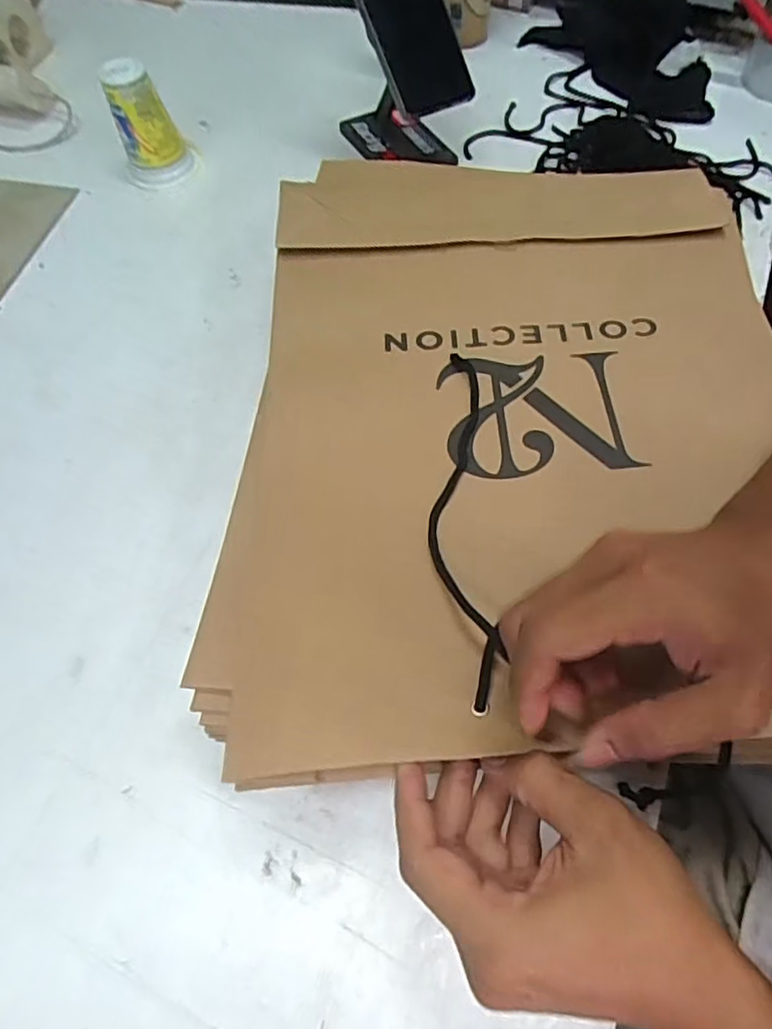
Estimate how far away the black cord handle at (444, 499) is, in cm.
34.0
